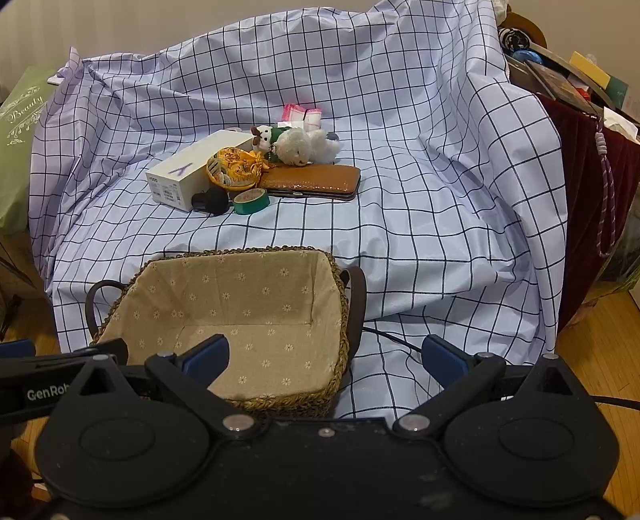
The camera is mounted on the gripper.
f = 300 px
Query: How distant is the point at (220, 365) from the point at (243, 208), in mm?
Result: 290 millimeters
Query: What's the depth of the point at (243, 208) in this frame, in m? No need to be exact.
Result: 0.38 meters
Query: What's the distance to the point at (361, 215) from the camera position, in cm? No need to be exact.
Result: 37 centimeters
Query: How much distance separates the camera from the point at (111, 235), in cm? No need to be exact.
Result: 39 centimeters
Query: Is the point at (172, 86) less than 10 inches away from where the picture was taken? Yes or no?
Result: no
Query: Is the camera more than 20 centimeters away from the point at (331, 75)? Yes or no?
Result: yes
